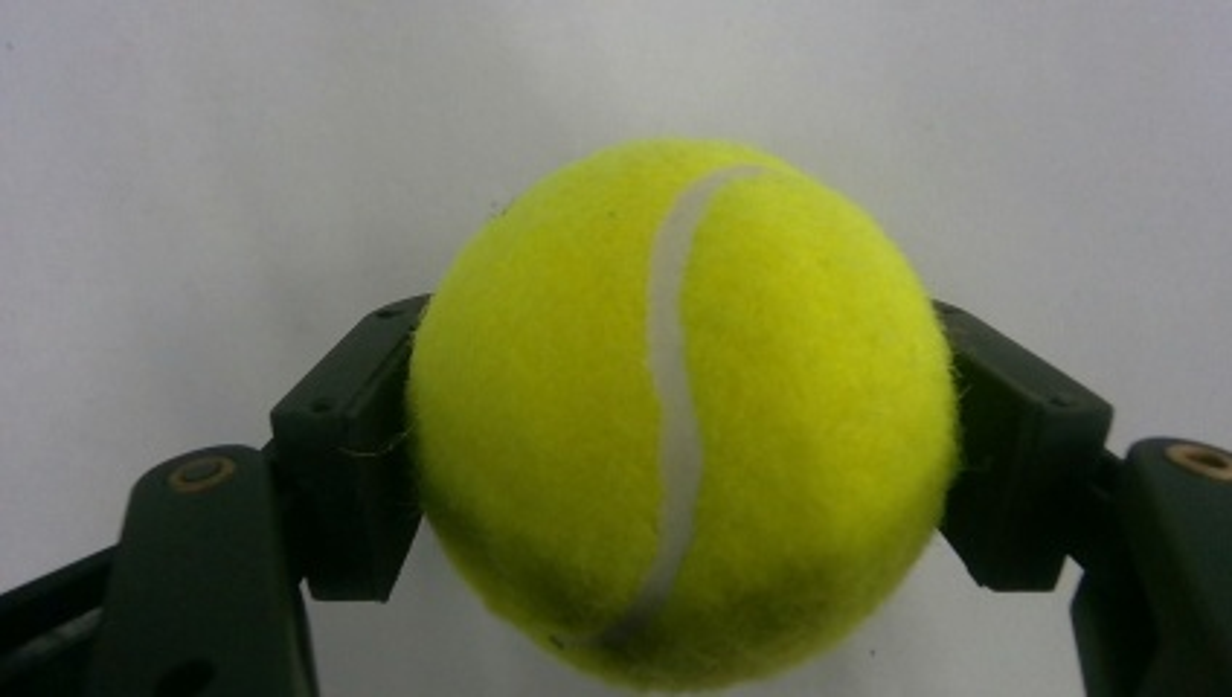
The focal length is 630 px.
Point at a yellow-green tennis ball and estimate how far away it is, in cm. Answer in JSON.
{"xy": [681, 387], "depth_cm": 6.2}
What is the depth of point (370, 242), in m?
0.123
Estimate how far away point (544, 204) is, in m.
0.073
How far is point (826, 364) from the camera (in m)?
0.063
